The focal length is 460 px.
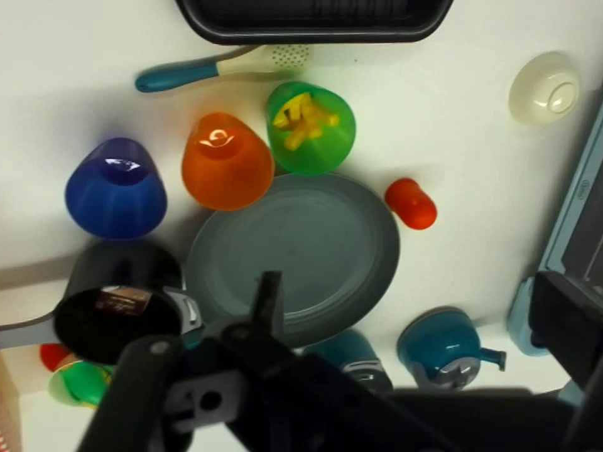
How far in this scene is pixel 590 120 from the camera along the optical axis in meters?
0.562

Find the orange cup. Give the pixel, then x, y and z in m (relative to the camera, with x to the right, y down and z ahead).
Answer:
(227, 169), at (-0.073, -0.057, 0.461)

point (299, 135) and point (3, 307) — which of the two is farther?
point (3, 307)

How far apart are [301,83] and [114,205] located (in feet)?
0.674

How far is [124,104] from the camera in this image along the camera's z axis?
420mm

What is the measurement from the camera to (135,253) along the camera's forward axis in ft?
1.497

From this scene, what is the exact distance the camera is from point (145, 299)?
50.0cm

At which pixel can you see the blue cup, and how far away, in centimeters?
(116, 198), 44.1 centimeters

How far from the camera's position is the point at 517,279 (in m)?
0.689

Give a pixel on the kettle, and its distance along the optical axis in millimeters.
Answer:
[443, 348], 628 millimeters

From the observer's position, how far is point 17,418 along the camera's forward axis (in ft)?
1.796

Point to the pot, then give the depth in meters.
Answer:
(129, 263), 0.442 meters

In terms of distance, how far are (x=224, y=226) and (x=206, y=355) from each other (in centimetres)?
39.3

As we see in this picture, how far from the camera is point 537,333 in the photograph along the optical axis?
153 millimetres

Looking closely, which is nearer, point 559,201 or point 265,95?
point 265,95

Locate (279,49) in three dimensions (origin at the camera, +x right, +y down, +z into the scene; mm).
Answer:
(-19, -160, 418)

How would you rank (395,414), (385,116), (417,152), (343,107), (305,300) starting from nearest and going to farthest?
(395,414)
(343,107)
(385,116)
(417,152)
(305,300)

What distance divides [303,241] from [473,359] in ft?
1.007

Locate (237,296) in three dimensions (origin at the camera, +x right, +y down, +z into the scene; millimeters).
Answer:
(-76, 85, 556)

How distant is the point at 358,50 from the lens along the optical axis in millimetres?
447

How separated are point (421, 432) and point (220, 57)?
1.315ft
